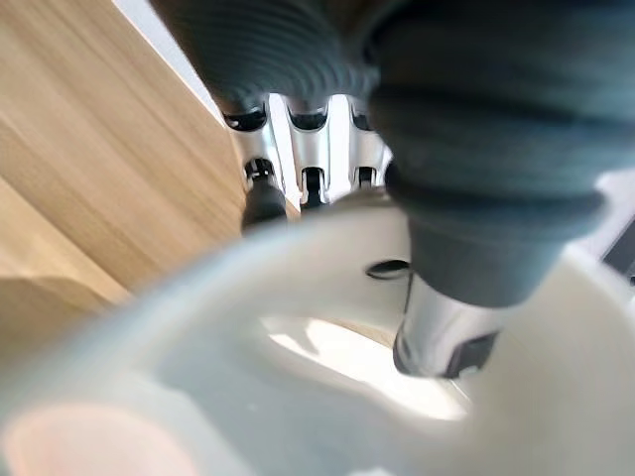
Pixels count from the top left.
(1) What's the 3D distance the spot at pixel (182, 305) to the spot at pixel (208, 180), in inches?
Solution: They're about 2.6 in apart.
(2) What's the camera depth reading for the spot at pixel (182, 305), in inches?
Solution: Roughly 3.6 in from the viewpoint.
(3) distance from camera to the spot at pixel (161, 317), in inches?
Solution: Roughly 3.6 in.
